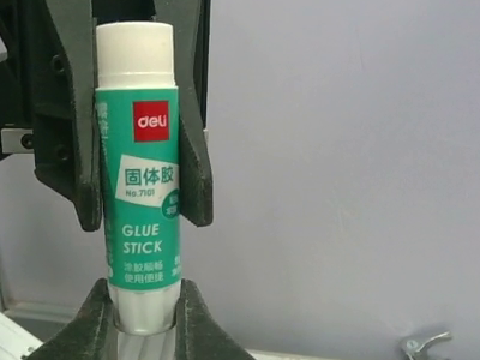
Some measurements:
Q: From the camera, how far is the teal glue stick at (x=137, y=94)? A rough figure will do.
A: 10 centimeters.
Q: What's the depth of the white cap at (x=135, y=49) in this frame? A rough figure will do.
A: 10 centimeters.
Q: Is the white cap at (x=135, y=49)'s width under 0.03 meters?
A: Yes.
